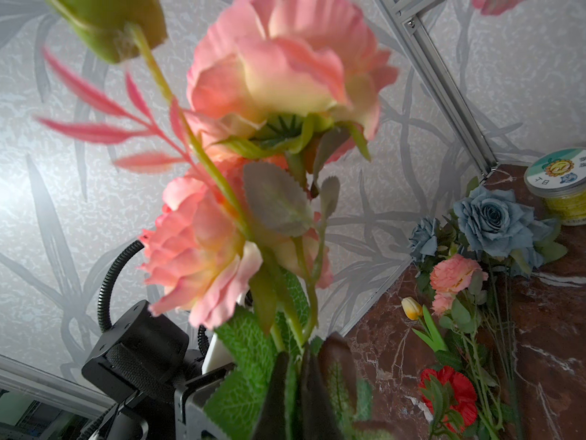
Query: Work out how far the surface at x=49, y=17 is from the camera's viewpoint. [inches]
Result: The depth is 15.2 inches.
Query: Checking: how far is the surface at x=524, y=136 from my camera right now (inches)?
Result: The surface at x=524, y=136 sits about 19.7 inches away.
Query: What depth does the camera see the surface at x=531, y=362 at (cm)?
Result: 34.5 centimeters from the camera.
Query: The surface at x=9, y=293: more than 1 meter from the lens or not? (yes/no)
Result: no
